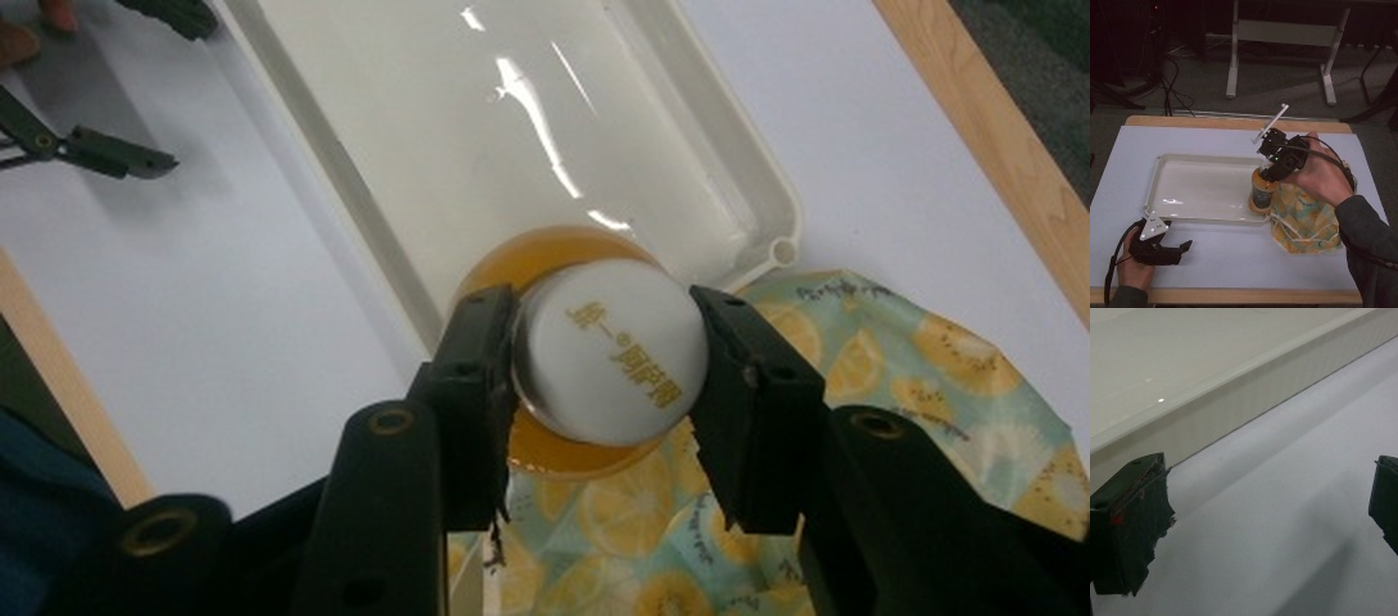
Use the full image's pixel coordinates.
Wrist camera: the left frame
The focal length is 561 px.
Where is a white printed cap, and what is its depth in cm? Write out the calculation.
Position in the image: (612, 350)
Endpoints: (514, 346), (706, 357)
Span in the image = √((706 − 514)² + (357 − 346)²) = 192 px
Real span ≈ 3.2 cm
Depth = focal length × real span ÷ span in the image = 561 × 3.2 ÷ 192 = 9.3 cm
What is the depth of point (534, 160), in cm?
31.0
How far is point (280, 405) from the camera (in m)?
0.286
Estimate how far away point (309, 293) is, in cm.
29.3
